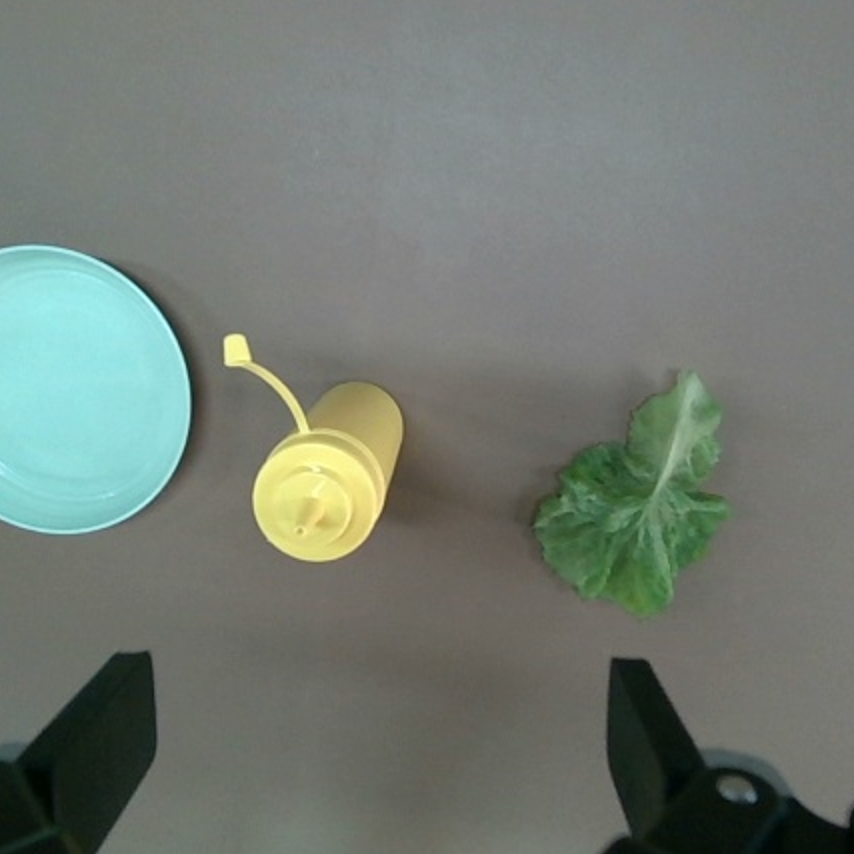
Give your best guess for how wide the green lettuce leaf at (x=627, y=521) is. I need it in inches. 5.5 inches
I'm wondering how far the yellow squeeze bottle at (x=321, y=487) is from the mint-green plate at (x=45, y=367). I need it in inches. 11.1 inches
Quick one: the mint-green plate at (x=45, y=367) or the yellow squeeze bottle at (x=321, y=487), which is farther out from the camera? The mint-green plate
